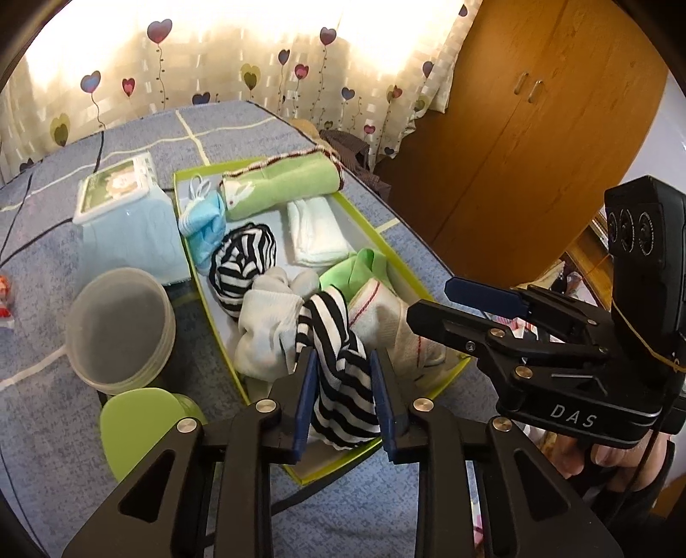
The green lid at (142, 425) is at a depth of 75 mm.
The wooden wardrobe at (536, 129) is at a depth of 533 mm.
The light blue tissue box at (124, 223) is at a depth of 124 mm.
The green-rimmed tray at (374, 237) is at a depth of 235 mm.
